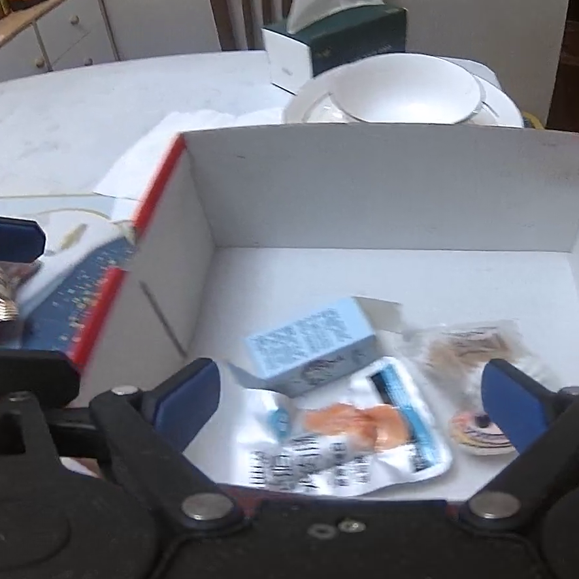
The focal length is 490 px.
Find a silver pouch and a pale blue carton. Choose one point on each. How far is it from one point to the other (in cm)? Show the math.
Silver pouch: pixel (357, 437), depth ≈ 25.2 cm
Pale blue carton: pixel (315, 346), depth ≈ 27.4 cm
Difference across the image ≈ 5.3 cm
Depth difference = 27.4 - 25.2 = 2.2 cm
Distance = √(difference across the image² + depth difference²) = √(5.3² + 2.2²) = 5.7 cm
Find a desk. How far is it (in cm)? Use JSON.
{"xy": [57, 120], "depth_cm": 54.8}
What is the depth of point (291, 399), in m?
0.282
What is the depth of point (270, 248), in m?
0.368
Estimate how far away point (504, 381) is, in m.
0.123
